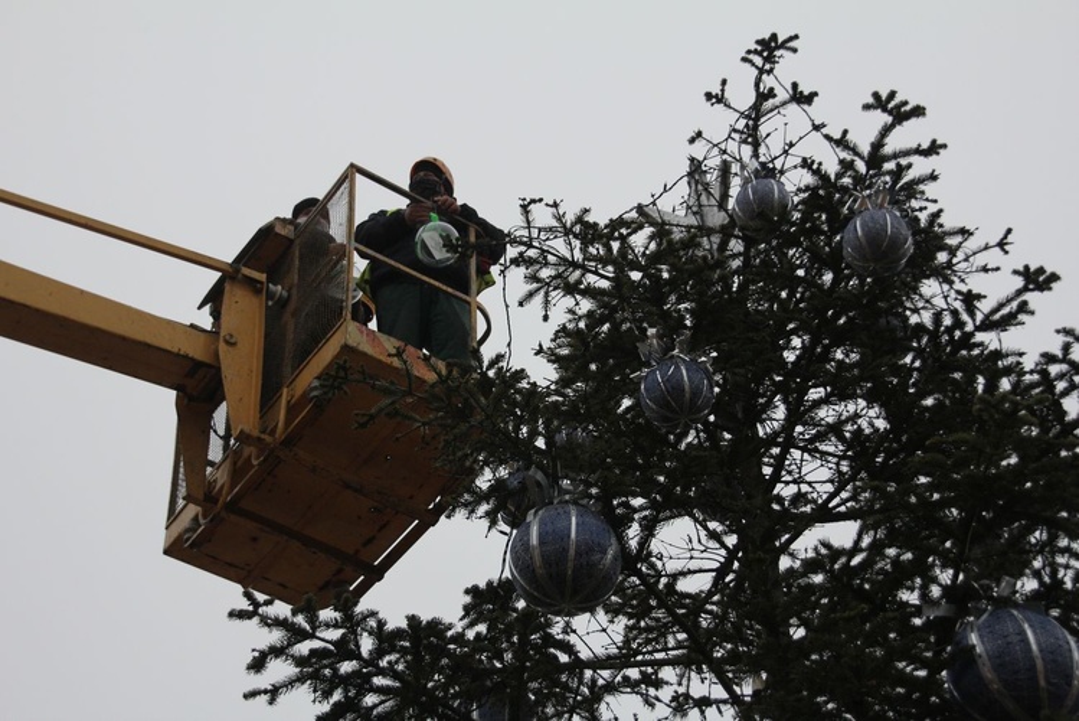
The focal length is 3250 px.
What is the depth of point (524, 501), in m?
15.41
